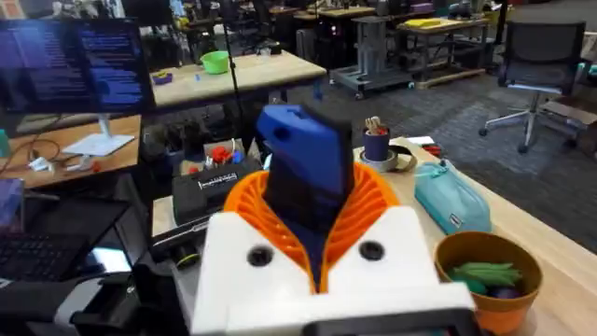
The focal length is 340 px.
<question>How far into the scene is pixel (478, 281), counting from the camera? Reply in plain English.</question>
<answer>The depth of pixel (478, 281) is 560 mm.</answer>
